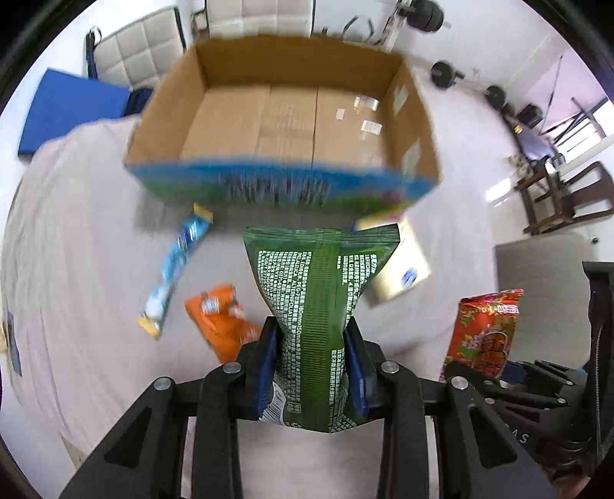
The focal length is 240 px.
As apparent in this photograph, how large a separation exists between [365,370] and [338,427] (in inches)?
1.76

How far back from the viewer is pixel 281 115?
0.316m

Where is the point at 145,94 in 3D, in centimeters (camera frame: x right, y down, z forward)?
(-59.6, -60.3, 55.0)

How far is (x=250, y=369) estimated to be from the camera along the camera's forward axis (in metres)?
0.078

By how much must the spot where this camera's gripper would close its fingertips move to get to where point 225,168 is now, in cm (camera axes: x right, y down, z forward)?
(-7.6, -11.8, 6.8)

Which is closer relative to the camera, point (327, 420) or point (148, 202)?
point (327, 420)

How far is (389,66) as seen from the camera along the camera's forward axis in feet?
0.879

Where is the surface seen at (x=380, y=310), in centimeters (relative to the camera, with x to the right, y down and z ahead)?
(9.0, 6.4, 28.0)

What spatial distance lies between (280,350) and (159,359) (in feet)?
0.791

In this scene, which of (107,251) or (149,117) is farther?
(107,251)

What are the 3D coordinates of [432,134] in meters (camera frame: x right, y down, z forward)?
(0.148, -0.148, 0.225)

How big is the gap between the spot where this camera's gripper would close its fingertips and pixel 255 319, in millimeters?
153

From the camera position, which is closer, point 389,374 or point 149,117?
point 389,374

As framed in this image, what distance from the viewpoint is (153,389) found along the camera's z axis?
0.197ft

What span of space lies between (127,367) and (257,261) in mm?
290

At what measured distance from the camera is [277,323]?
0.105 m

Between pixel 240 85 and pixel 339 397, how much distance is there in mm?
453

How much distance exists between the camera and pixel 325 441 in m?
0.236

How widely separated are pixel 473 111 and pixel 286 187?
2287 mm

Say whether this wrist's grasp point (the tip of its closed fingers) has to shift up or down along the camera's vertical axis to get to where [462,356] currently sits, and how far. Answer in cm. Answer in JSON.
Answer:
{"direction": "down", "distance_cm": 4.6}

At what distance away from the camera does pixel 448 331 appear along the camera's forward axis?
0.282 meters

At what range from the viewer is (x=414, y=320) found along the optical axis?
0.281m

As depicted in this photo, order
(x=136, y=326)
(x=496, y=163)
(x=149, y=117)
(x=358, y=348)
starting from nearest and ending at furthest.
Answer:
1. (x=358, y=348)
2. (x=149, y=117)
3. (x=136, y=326)
4. (x=496, y=163)

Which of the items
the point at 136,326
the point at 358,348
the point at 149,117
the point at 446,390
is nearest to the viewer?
the point at 446,390

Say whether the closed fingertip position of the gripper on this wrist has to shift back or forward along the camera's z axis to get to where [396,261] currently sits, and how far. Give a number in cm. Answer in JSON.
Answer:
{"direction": "forward", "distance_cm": 13.3}

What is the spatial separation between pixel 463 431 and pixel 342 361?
5.9 cm

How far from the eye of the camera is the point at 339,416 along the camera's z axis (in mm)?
92
